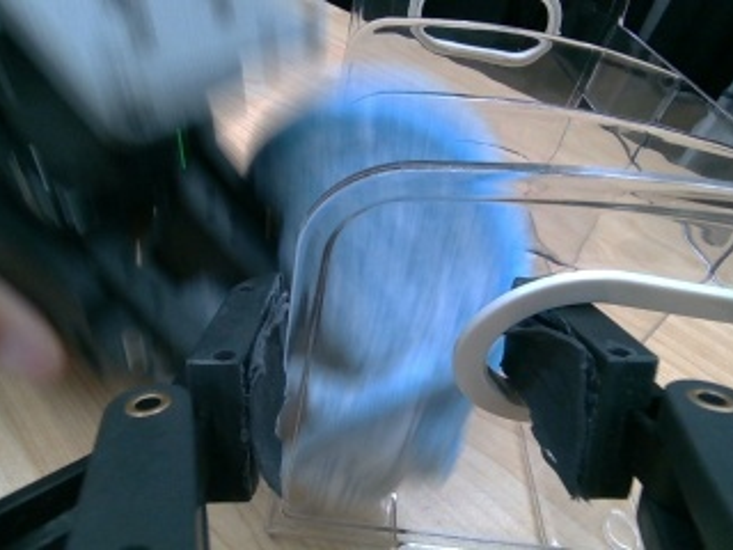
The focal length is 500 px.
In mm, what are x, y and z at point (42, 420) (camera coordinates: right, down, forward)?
(-119, 53, 179)

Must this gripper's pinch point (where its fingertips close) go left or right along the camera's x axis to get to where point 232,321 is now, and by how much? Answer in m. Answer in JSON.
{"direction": "left", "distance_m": 0.028}

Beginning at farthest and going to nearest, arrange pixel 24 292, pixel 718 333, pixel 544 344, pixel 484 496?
pixel 718 333 → pixel 484 496 → pixel 24 292 → pixel 544 344

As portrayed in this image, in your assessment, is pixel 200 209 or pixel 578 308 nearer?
pixel 578 308

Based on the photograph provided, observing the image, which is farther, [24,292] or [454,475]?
[454,475]

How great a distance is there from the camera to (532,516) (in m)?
0.19

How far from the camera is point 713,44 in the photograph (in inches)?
66.68

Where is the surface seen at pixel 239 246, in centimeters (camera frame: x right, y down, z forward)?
(-3.9, -0.9, 15.3)

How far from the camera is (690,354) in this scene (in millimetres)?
275

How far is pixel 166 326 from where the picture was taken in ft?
0.42

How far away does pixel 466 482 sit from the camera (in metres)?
0.19

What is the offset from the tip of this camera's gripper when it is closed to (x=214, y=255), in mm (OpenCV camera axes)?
(-53, -13, 40)

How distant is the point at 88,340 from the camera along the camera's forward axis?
0.12 m

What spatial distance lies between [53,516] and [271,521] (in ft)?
0.38

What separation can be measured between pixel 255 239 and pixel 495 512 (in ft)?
0.44

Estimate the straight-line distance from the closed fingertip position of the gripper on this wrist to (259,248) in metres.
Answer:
0.06

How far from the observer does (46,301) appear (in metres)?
0.12

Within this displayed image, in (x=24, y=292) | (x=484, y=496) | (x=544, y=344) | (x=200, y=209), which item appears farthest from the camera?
(x=484, y=496)

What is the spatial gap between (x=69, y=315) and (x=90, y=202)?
0.03 metres

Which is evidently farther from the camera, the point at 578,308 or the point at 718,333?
the point at 718,333

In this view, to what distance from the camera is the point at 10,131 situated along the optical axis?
109mm

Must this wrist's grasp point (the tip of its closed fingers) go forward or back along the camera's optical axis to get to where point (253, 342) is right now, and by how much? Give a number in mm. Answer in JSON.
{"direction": "back", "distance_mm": 37}

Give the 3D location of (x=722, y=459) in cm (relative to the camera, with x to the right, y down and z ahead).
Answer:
(4.0, 2.1, 5.7)

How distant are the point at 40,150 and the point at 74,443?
11.6 cm

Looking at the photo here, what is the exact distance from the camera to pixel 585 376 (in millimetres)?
75

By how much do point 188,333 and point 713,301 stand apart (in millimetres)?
117
